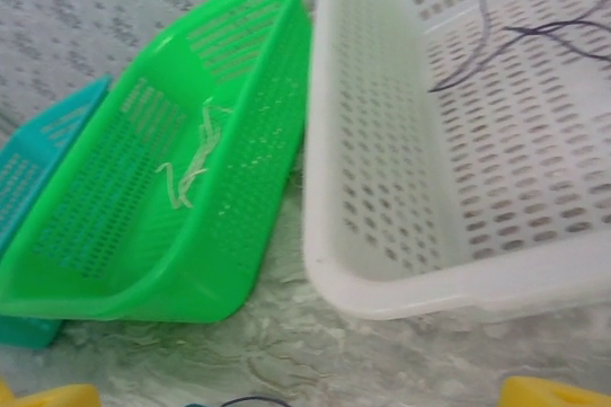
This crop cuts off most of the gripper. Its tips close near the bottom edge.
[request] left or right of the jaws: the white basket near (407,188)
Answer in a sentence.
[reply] To line up with the white basket near (407,188), the gripper must shift right.
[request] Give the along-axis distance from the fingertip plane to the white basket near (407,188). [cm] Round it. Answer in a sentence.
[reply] The axial distance from the jaws to the white basket near (407,188) is 17 cm.
